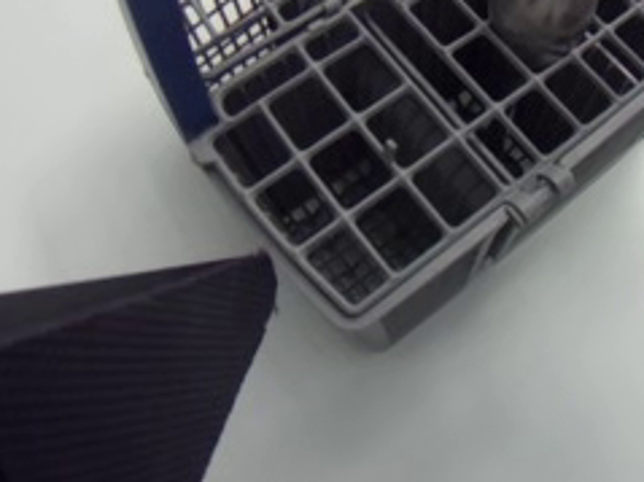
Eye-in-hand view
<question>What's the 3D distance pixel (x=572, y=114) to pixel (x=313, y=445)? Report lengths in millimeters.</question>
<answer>I'd say 173 mm.</answer>
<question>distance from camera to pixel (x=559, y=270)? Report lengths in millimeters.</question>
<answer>It's 253 mm away.</answer>
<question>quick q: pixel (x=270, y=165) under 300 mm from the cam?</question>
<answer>Yes</answer>
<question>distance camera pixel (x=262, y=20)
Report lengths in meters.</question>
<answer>Approximately 0.168 m.</answer>
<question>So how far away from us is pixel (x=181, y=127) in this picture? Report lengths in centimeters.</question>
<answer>Estimated at 15.2 cm.</answer>
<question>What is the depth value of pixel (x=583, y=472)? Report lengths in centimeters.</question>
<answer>I'd say 22.9 cm.</answer>
